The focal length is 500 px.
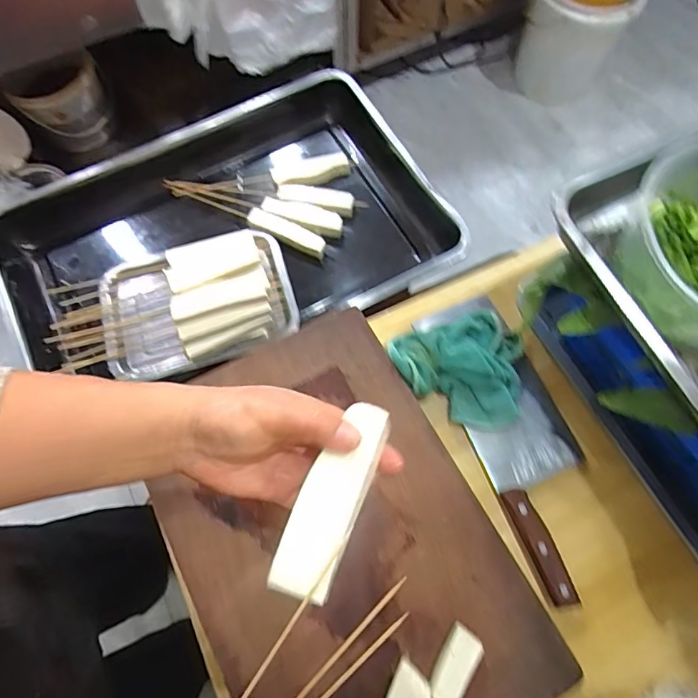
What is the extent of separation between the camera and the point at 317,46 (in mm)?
1254

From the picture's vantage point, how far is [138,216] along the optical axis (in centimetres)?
77.6

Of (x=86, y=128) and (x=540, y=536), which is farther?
(x=86, y=128)

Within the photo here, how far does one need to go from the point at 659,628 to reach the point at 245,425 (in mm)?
484

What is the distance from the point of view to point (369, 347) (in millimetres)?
585

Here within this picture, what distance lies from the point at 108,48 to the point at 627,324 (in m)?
1.293

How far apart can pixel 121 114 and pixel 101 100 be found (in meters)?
0.057

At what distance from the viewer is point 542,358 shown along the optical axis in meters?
0.613

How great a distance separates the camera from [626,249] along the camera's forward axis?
42.0 centimetres

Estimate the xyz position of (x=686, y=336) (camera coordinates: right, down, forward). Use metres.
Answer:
(0.283, -0.011, 0.417)

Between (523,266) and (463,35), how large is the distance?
146.2cm

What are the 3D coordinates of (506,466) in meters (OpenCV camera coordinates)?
(0.179, 0.134, 0.565)

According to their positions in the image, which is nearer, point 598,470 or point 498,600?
point 498,600

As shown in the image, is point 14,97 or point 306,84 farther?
point 14,97

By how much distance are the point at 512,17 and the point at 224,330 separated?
1.646 m

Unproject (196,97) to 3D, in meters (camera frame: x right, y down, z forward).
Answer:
(-0.410, -0.675, 1.334)

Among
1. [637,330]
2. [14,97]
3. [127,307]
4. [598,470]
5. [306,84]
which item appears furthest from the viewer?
[14,97]

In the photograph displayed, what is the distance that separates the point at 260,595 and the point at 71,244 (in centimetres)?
58.9

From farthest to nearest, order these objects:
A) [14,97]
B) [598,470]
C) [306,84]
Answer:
[14,97] → [306,84] → [598,470]

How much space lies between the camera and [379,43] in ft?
5.055

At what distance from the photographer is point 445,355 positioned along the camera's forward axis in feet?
1.855

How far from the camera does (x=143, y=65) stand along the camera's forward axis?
4.009ft

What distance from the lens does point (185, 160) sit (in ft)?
2.573
